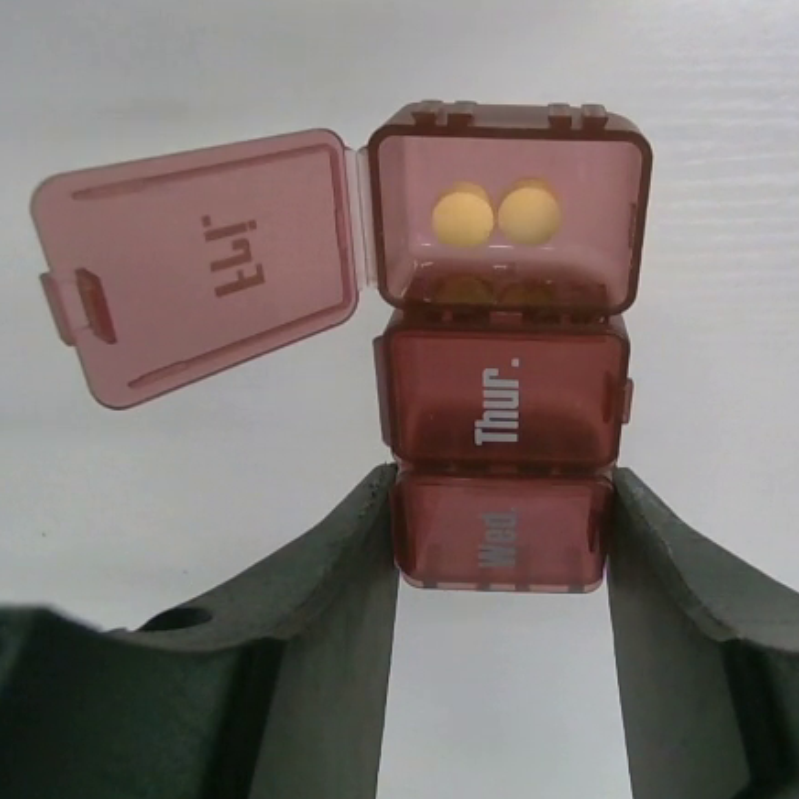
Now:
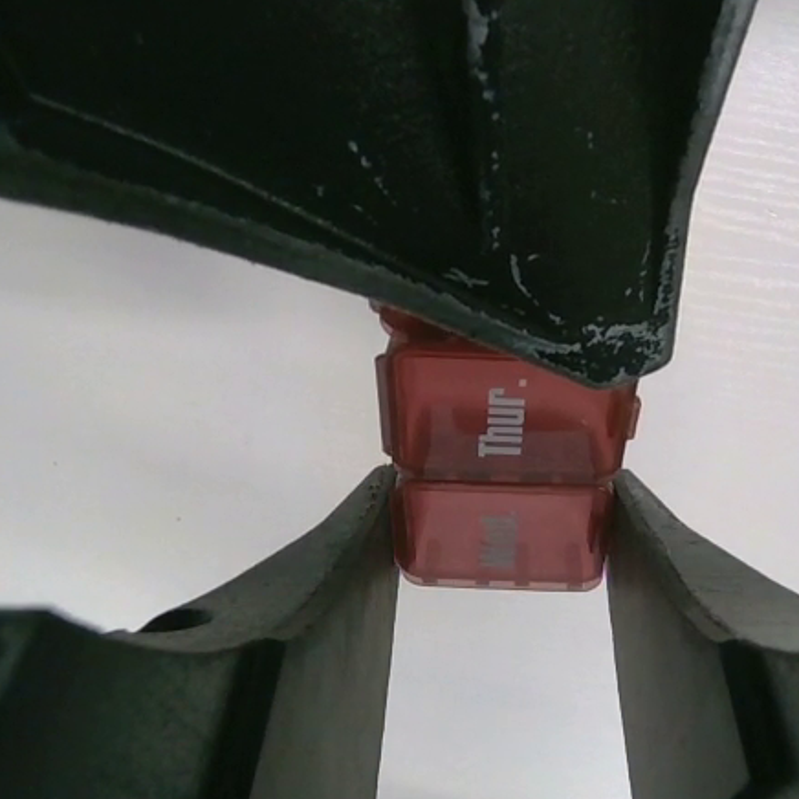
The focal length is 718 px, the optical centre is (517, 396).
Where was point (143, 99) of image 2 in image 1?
moved
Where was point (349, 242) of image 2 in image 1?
moved
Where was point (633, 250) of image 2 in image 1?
moved
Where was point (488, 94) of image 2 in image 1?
moved
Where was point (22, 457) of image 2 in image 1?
[10, 538]
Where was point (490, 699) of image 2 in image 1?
[561, 715]
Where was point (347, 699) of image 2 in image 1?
on the gripper
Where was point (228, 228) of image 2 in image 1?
moved
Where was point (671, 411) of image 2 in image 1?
[705, 350]
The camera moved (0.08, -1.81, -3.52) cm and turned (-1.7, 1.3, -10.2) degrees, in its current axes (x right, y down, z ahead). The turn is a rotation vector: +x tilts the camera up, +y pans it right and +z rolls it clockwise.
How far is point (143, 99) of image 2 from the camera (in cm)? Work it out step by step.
In image 1: it moved, so can't triangulate
Estimated depth ≈ 5.3 cm
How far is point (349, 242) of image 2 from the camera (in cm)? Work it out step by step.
In image 1: it moved, so can't triangulate
Estimated depth ≈ 6.9 cm
